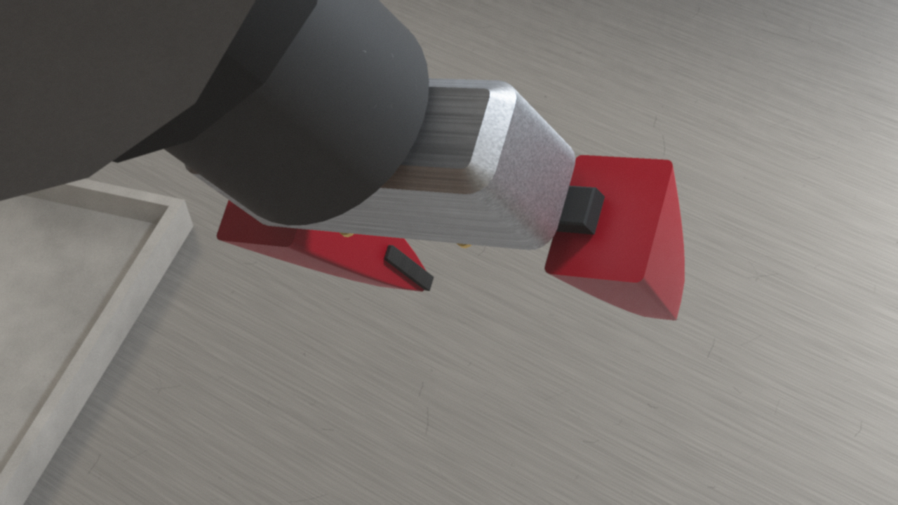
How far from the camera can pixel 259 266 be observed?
878mm

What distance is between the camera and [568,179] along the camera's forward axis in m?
0.376

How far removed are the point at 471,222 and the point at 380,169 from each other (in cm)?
2.8

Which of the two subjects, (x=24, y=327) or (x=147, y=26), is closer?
(x=147, y=26)

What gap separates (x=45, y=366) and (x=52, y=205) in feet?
0.373

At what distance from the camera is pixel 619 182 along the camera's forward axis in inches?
15.05

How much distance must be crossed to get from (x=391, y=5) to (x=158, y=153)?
17.0 cm

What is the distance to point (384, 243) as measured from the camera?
17.96 inches

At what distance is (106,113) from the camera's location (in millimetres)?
262

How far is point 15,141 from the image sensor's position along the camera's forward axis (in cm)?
26.2

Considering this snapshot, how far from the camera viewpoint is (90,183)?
0.903m

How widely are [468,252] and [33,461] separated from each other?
0.240m

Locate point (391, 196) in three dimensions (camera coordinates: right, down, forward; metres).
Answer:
(-0.012, -0.012, 0.366)

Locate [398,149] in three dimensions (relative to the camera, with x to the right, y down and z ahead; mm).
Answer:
(-10, -21, 351)

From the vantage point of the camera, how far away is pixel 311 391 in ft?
2.689

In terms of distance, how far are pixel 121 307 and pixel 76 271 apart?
54 millimetres

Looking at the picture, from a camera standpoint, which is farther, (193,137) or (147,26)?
(193,137)

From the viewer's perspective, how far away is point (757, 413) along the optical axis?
2.567 feet

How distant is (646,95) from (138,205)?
0.284 m

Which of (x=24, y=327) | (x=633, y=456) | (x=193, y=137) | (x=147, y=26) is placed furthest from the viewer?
(x=24, y=327)

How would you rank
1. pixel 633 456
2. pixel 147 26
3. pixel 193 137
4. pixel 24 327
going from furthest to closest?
pixel 24 327 > pixel 633 456 > pixel 193 137 > pixel 147 26

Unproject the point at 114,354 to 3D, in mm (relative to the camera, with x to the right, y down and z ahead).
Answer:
(-169, 52, 848)

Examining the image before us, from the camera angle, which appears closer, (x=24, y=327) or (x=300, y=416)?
(x=300, y=416)
